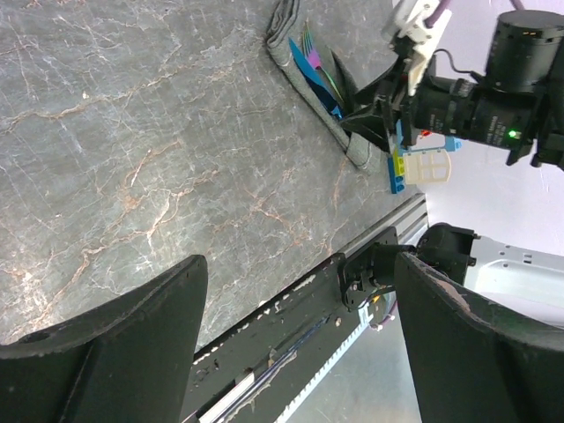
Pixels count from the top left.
Input: Depth reading at point (283, 56) (inches)? Leave out the unit.
Output: 15.8
Input: How much farther into the scene does point (151, 75) lie than point (62, 404) (inches)? Leave out the unit.
Output: 9.4
Input: How far from the camera would you say point (246, 197) is (inches)? Leave out the unit.
Output: 14.9
Input: What's the distance from my viewpoint to point (521, 183) (inches)? Leave out the unit.
Output: 27.5
